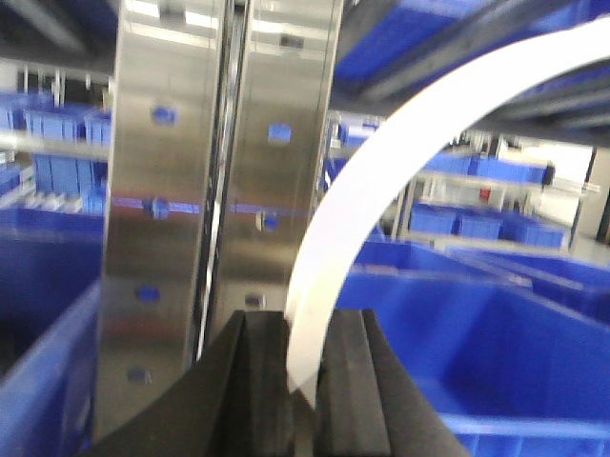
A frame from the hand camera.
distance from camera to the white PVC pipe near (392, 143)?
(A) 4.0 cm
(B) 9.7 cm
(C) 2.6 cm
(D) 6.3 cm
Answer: (B)
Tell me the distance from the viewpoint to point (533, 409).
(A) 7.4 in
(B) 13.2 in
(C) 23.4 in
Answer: (C)
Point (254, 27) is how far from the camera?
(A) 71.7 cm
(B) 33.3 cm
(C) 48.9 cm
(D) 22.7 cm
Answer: (D)
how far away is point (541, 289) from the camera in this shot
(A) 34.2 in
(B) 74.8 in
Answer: (A)
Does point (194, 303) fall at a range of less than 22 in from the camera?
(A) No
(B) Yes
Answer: (B)
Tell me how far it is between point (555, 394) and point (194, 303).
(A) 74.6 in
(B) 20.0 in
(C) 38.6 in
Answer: (B)
